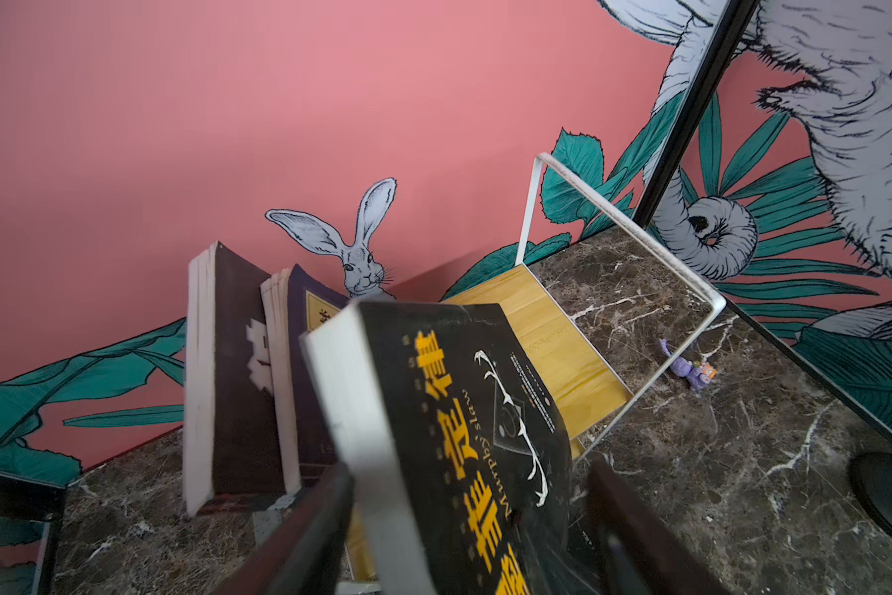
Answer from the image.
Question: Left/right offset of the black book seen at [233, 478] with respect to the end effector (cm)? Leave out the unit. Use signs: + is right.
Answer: -9.2

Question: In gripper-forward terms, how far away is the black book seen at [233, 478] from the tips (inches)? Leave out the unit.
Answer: 0.9

